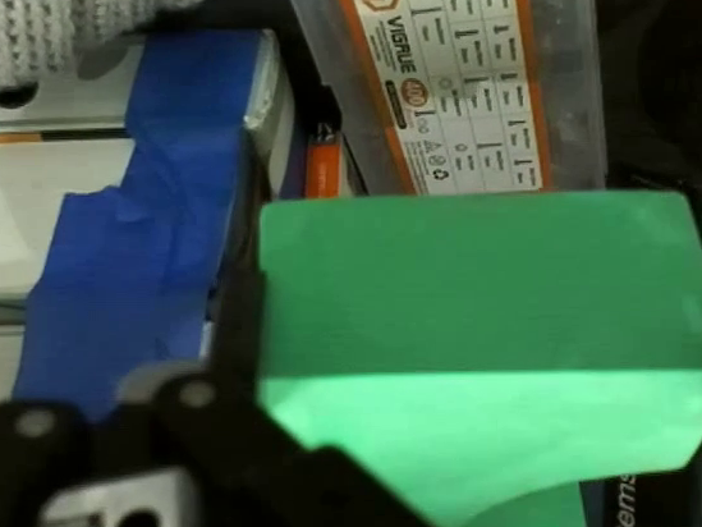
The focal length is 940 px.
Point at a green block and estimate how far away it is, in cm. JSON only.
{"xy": [498, 348], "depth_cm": 14.0}
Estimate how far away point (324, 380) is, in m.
0.138
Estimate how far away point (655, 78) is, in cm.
37.1
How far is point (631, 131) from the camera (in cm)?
39.7
